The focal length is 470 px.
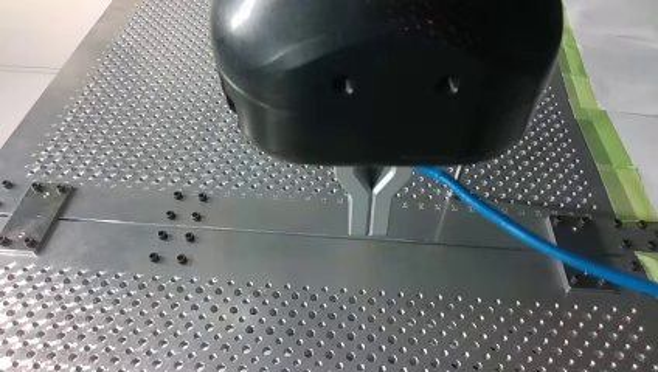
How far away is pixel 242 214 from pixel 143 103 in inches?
10.51

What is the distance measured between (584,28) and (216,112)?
2.216 feet

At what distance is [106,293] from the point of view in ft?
1.60

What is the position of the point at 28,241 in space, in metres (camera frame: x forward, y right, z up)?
(0.522, -0.337, -0.044)

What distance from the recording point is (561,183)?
604 mm

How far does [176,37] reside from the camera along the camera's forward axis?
807mm

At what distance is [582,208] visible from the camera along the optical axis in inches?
22.77

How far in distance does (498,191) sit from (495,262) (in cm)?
11.0

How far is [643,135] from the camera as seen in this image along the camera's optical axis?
0.67m

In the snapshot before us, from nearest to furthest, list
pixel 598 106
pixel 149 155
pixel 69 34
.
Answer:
pixel 149 155 < pixel 598 106 < pixel 69 34

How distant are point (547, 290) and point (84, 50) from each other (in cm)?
77.2

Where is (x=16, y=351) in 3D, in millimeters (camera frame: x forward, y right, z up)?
(447, -302, -143)

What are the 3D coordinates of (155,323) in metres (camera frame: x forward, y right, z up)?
(0.468, -0.176, -0.121)

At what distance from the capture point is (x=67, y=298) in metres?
0.48

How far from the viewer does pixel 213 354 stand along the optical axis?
0.45 meters

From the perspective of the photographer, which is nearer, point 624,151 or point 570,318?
point 570,318

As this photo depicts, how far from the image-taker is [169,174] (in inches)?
23.65

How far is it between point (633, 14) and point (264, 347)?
93.8 centimetres

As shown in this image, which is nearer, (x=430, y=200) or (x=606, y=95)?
(x=430, y=200)

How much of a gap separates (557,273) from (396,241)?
0.582 feet

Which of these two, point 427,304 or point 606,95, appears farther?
point 606,95

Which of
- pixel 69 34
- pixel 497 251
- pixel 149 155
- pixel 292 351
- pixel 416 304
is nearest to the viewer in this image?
pixel 292 351

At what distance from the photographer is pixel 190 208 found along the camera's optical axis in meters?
0.56
